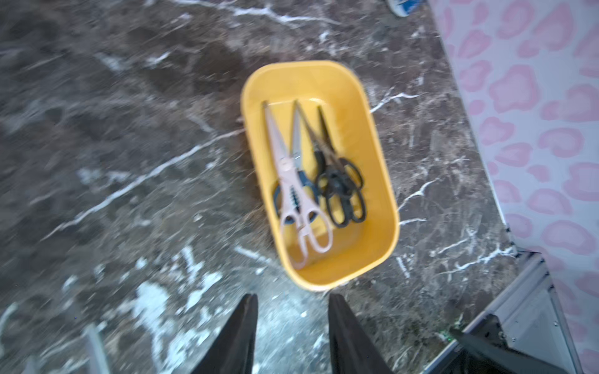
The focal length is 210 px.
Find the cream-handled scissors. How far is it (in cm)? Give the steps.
Pixel: (300, 208)
Edges: (264, 114), (313, 249)
Size in the image = sqrt((313 - 264)^2 + (249 - 114)^2) = 144 px
Physical size: about 18.8 cm
Distance = focal length * physical size / size in the image = 210 * 18.8 / 144 = 27.4 cm
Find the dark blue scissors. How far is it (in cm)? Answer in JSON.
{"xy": [296, 141], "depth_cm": 30.2}
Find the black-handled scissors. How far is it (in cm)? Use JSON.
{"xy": [338, 169], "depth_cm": 29.7}
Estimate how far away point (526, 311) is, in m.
0.44
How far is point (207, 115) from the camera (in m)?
0.27
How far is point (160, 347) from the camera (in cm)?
22.6
